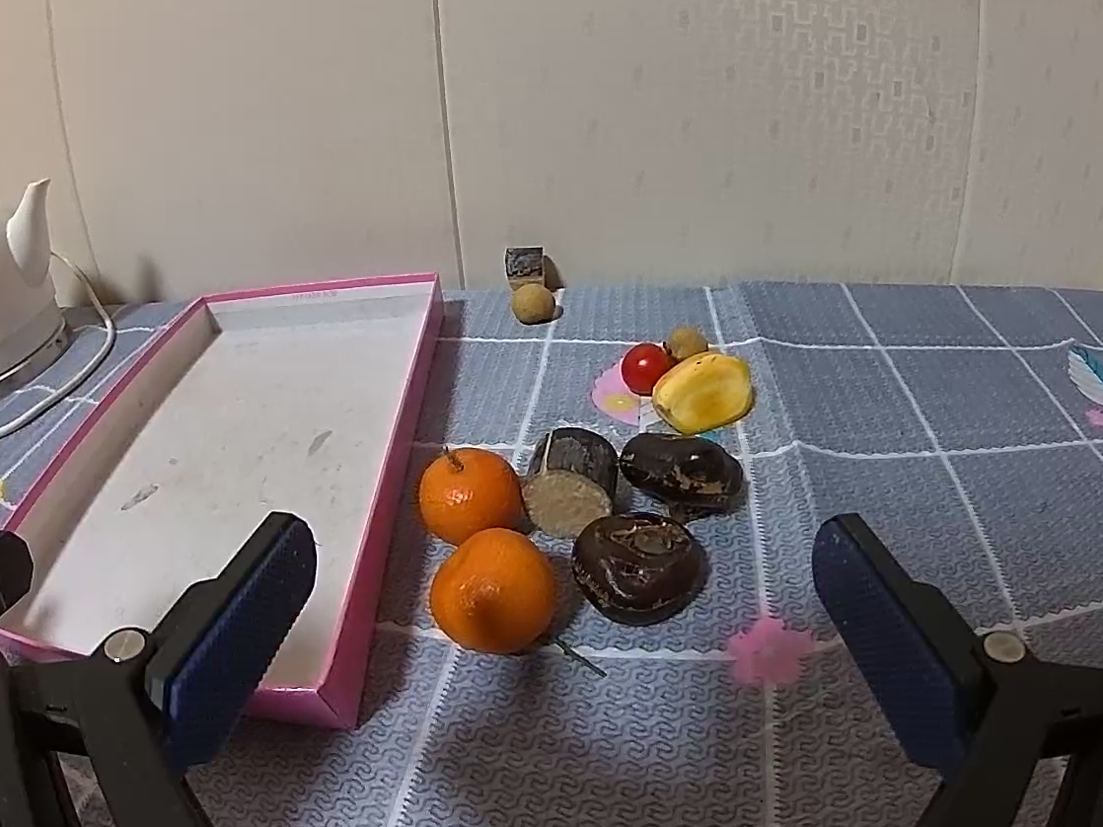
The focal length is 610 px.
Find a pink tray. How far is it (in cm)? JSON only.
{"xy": [265, 402], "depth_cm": 32.2}
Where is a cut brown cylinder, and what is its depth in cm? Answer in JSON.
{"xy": [572, 477], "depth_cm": 21.8}
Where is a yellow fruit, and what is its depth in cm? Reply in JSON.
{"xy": [703, 393], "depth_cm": 28.6}
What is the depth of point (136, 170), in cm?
43.2
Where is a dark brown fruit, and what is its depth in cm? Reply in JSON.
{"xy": [637, 570], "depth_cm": 18.8}
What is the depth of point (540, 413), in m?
0.305
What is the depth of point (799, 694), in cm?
15.9
